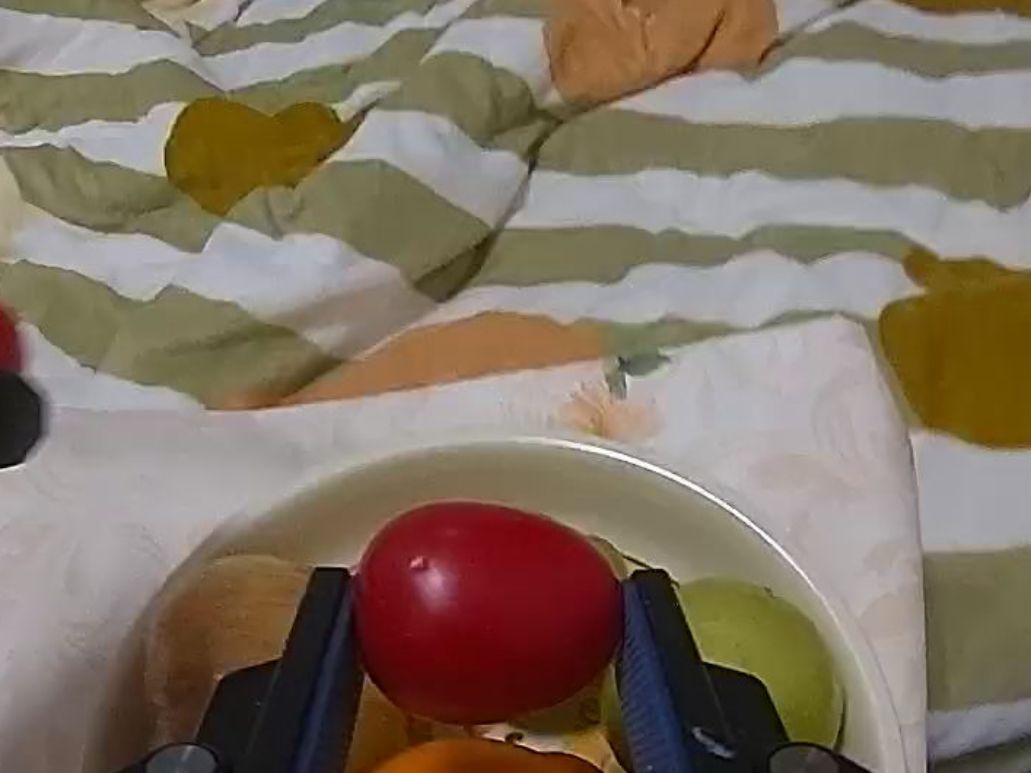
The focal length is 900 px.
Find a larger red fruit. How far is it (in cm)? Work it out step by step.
Position in the image: (484, 611)
Edges: (356, 613), (620, 613)
Span in pixels = 620 - 356 = 264 px
Physical span ≈ 3.3 cm
Distance from the camera = focal length × physical span / span in pixels = 900 × 3.3 / 264 = 11.2 cm
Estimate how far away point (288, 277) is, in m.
0.532
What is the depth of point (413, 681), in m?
0.105
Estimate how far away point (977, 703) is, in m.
0.344
